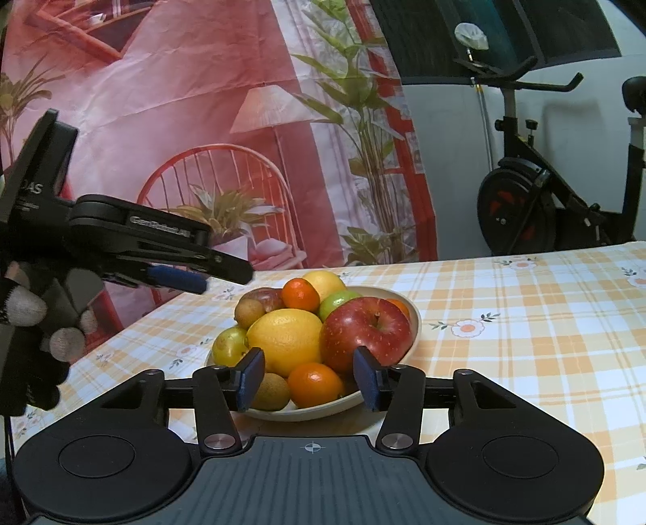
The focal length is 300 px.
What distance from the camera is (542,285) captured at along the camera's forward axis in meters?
0.261

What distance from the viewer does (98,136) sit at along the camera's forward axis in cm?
53.9

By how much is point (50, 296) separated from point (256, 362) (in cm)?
12.8

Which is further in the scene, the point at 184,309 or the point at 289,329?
the point at 184,309

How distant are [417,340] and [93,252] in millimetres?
232

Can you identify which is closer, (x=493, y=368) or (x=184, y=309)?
(x=493, y=368)

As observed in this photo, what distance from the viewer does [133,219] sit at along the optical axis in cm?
14.2

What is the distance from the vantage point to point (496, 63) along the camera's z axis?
1.077m

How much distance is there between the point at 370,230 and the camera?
906 millimetres

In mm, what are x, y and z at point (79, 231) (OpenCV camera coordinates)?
(-126, -28, 128)

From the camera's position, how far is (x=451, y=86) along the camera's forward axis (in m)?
1.189

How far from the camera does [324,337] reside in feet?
0.692

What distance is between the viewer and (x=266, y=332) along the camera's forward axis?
0.753 ft

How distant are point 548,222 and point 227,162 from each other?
45.41 inches

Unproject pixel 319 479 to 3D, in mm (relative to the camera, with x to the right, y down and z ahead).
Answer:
(2, 35, 45)

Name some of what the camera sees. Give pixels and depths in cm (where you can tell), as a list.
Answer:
- mandarin (315, 384): 19.0 cm
- kiwi (275, 392): 19.9 cm
- big lemon (285, 341): 22.4 cm
- cream bowl (413, 323)
- red apple (365, 329): 19.3 cm

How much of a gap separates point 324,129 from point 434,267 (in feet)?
1.887

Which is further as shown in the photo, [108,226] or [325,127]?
[325,127]
